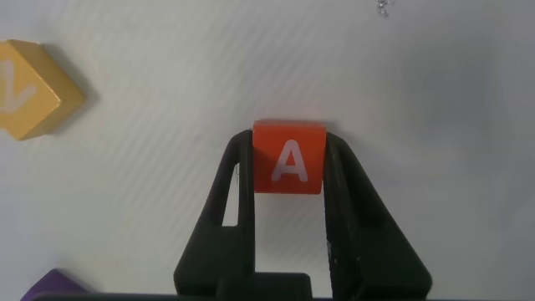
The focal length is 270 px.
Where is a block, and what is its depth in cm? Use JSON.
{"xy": [42, 97], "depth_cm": 10.9}
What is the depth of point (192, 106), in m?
0.127
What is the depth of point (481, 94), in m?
0.125
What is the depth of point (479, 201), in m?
0.139
